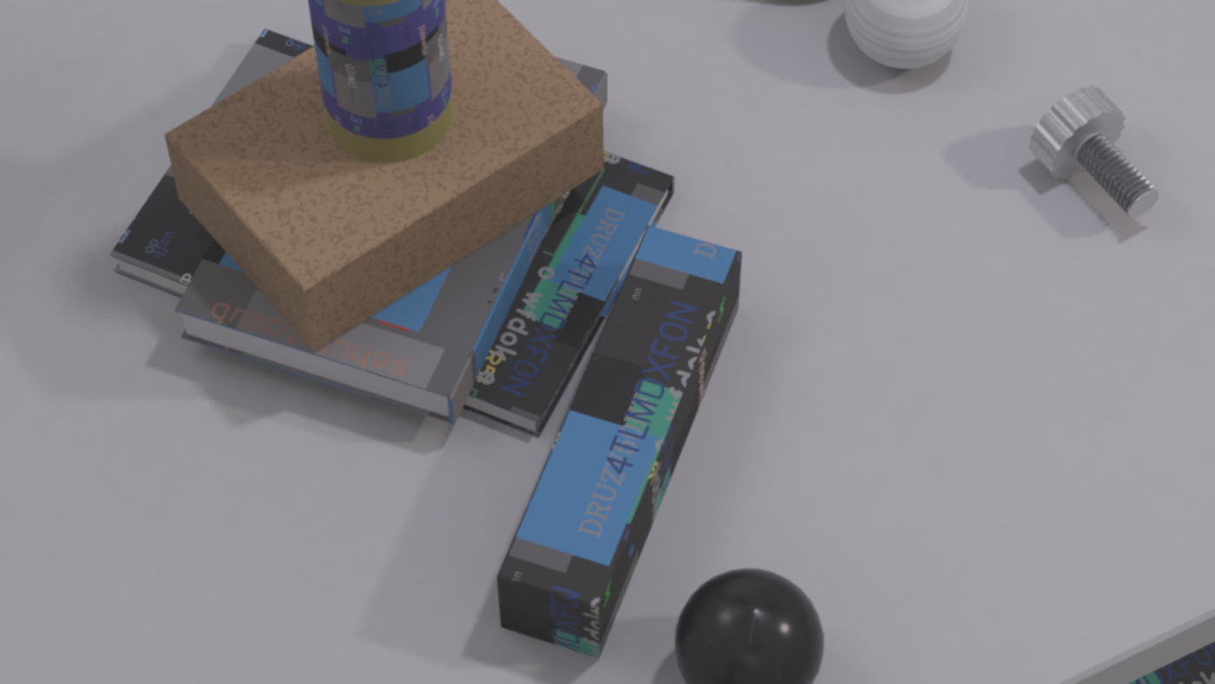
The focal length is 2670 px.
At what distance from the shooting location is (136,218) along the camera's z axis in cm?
109.2

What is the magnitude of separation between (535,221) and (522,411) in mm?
80

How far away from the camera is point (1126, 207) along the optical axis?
1.085m

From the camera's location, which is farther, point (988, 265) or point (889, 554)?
point (988, 265)

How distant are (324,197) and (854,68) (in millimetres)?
260

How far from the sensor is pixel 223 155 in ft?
3.381

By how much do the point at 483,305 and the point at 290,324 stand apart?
7.6 centimetres

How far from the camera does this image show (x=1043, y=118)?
3.593 ft

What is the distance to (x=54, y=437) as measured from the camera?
1.049m

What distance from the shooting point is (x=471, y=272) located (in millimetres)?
1053

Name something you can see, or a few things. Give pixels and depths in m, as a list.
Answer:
- ball [749,631]: 0.942 m
- box [379,216]: 1.014 m

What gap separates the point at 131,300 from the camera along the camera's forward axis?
3.560 feet

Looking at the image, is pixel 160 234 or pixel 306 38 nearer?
pixel 160 234

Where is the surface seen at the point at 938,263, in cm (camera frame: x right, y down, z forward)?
(13.6, -3.2, 109.4)

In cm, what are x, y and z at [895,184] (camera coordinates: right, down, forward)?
(12.0, -6.6, 111.6)

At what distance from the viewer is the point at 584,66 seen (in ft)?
3.643

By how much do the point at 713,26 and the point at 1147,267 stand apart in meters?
0.217

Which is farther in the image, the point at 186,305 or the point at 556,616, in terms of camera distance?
the point at 186,305
